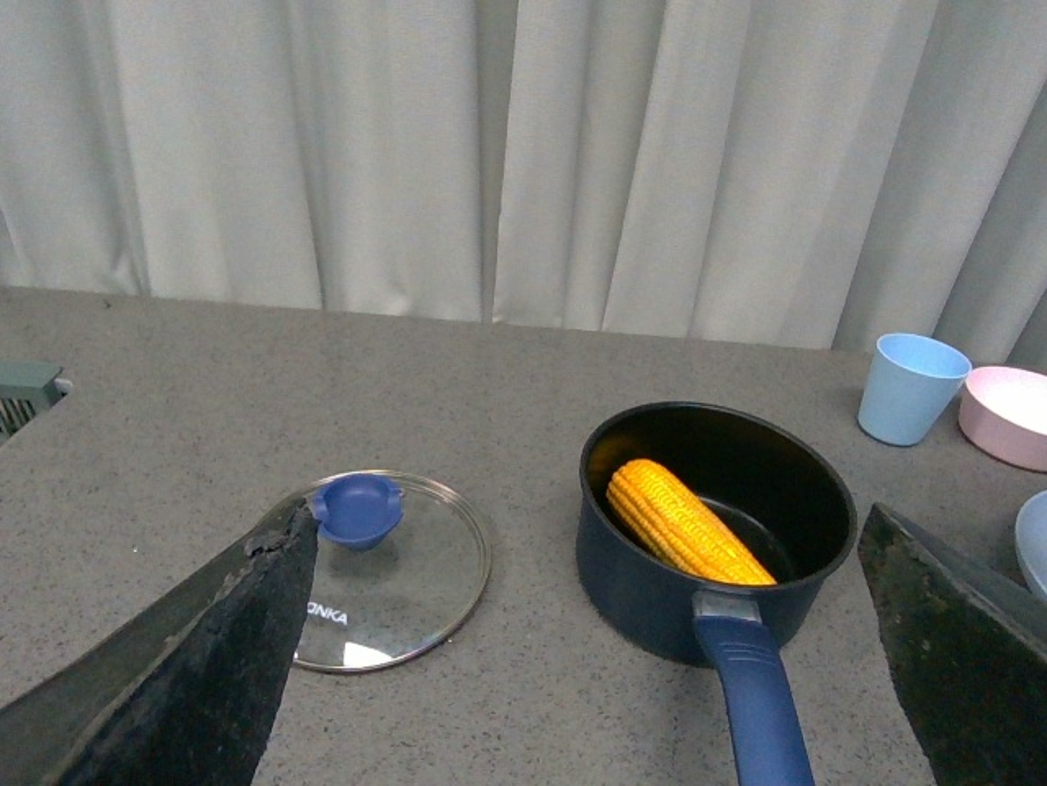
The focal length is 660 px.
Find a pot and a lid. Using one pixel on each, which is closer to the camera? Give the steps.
Pot: pixel (776, 492), depth ≈ 45.7 cm
Lid: pixel (390, 596), depth ≈ 41.2 cm
Depths: 41.2 < 45.7
Closer to the camera: lid
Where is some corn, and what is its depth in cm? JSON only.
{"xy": [660, 508], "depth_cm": 41.8}
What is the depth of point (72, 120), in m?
0.65
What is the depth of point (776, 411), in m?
0.63
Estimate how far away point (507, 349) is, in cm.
69.5
